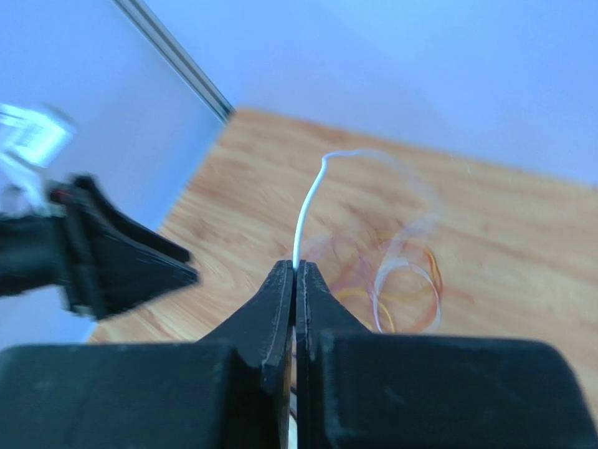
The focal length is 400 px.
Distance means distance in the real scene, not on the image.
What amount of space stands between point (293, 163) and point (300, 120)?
0.097 metres

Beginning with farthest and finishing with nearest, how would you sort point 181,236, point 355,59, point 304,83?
point 181,236 > point 304,83 > point 355,59

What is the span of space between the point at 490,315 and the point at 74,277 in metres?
0.446

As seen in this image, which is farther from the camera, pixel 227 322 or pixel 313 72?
pixel 313 72

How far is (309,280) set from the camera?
116 millimetres

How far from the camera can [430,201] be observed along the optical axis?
581 millimetres

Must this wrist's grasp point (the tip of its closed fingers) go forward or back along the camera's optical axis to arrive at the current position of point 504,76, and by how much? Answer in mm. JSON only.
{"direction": "forward", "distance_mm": 266}

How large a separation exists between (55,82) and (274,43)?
351 millimetres

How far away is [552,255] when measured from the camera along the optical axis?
0.484 metres

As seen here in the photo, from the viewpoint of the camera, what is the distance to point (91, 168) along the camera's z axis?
0.704 metres

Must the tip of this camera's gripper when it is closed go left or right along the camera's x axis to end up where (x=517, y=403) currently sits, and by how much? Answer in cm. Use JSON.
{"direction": "right", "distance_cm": 1.9}

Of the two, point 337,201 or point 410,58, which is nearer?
point 410,58

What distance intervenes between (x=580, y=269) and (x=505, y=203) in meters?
0.117

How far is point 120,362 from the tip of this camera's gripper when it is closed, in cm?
11.7

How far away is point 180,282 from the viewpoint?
0.339m

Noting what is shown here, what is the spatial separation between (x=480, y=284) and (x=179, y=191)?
622 millimetres

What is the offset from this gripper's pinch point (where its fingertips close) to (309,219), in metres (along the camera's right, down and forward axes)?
(0.019, -0.025, 0.508)

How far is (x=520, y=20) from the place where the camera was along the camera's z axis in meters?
0.350

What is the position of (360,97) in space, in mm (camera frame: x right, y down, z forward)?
(90, -187, 591)

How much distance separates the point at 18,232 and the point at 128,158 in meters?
0.496

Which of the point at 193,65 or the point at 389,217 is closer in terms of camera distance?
the point at 389,217

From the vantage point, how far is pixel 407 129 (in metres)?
0.602

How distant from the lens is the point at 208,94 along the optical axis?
2.744ft

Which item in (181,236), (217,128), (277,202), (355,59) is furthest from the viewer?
(217,128)

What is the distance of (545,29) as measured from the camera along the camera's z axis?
34.5 cm

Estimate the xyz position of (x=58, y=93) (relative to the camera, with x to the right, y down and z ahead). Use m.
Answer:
(-0.381, -0.207, 0.627)

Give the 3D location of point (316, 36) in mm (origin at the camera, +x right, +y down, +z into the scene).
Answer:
(23, -242, 515)
